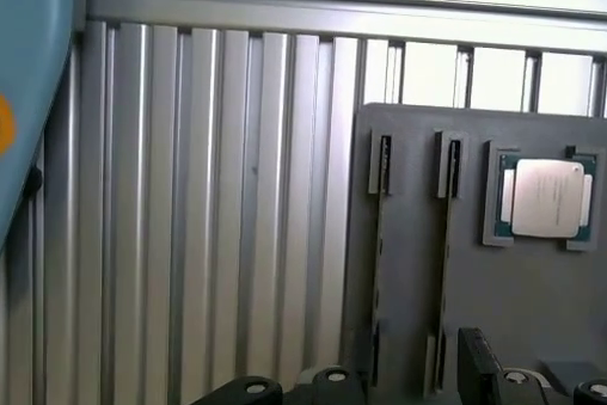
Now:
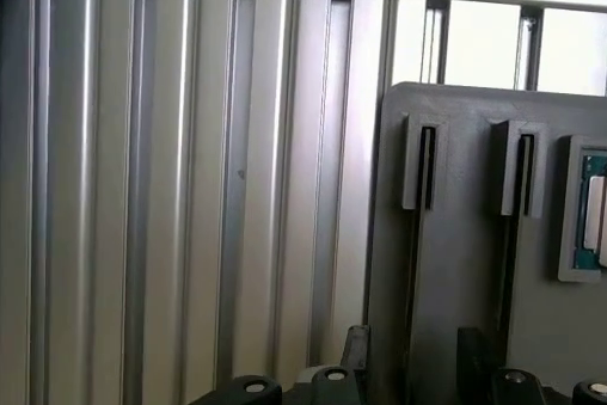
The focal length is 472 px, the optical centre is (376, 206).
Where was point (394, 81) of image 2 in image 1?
[365, 102]
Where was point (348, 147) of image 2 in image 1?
[332, 150]
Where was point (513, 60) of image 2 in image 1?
[452, 85]
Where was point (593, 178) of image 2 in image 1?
[506, 171]
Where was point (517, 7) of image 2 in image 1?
[455, 46]
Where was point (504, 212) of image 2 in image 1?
[440, 195]
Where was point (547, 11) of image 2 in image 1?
[477, 49]
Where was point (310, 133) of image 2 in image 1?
[304, 140]
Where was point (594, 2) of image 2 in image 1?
[510, 43]
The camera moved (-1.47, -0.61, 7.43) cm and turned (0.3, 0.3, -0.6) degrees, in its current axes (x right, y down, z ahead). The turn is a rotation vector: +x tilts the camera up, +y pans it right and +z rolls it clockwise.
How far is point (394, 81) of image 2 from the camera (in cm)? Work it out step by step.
Match in image 1: (365, 102)
Lens distortion: small
Corrected for the turn = (365, 102) rotated by (-0.3, -0.3, 0.6) degrees = (364, 104)
Parallax in x = 364 - 394 = -30 px
Pixels from centre = 364 - 376 = -12 px
Depth = (focal length · move right - pixels from centre · move ahead) / parallax = (472 · (-1.47) - (-12) · 7.43) / (-30) = (-693.84 - (-89.16)) / (-30) = -604.68 / (-30) = 20.2 cm
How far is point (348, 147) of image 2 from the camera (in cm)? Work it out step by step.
Match in image 1: (332, 150)
Lens distortion: small
Corrected for the turn = (332, 150) rotated by (-0.3, -0.3, 0.6) degrees = (330, 152)
Parallax in x = 330 - 348 = -18 px
Pixels from centre = 330 - 376 = -46 px
Depth = (focal length · move right - pixels from centre · move ahead) / parallax = (472 · (-1.47) - (-46) · 7.43) / (-18) = (-693.84 - (-341.78)) / (-18) = -352.06 / (-18) = 19.6 cm
